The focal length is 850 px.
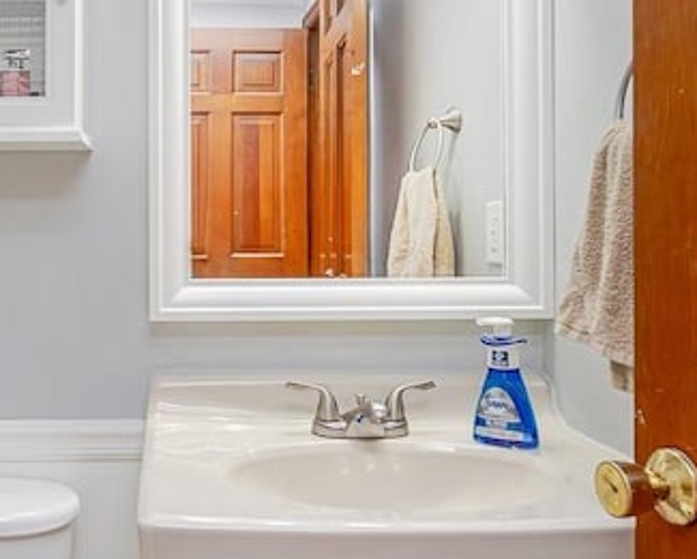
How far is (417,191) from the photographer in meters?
1.44

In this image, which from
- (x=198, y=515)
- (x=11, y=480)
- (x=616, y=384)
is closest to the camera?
(x=198, y=515)

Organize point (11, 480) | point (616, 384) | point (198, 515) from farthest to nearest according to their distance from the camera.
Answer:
point (11, 480) → point (616, 384) → point (198, 515)

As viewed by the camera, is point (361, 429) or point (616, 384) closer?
point (616, 384)

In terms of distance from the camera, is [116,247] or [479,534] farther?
[116,247]

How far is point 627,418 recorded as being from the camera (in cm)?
121

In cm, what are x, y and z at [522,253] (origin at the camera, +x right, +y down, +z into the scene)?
(29, -4, 146)

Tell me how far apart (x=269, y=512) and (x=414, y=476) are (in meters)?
0.39

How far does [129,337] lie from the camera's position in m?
1.41

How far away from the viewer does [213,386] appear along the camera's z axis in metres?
1.40

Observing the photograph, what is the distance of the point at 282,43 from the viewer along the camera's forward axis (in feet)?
4.60

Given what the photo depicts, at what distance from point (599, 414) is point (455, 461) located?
0.22 m

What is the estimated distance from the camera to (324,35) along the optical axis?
1413 mm

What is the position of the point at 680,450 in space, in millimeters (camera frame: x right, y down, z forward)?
(249, 129, 669)

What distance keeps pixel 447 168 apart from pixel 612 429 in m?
0.49

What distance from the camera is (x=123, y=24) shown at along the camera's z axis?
4.57ft

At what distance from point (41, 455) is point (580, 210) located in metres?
0.96

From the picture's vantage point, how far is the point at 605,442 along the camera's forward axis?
1282 mm

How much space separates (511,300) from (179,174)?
0.59m

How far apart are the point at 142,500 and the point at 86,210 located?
0.61 meters

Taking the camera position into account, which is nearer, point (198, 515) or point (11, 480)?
point (198, 515)

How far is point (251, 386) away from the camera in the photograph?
1.41 m

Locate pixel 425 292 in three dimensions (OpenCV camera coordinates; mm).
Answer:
(126, 21, 1447)
